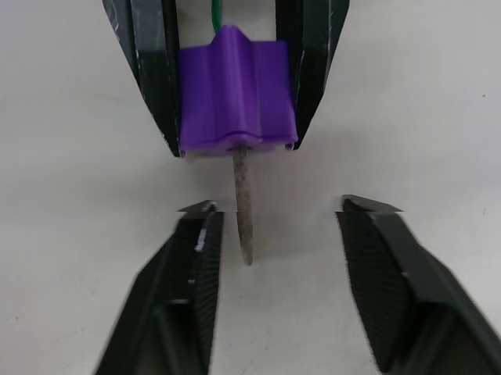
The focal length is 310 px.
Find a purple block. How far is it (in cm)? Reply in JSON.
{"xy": [236, 86], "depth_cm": 7.4}
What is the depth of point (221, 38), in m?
0.074
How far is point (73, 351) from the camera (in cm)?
9.7
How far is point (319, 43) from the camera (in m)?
0.074
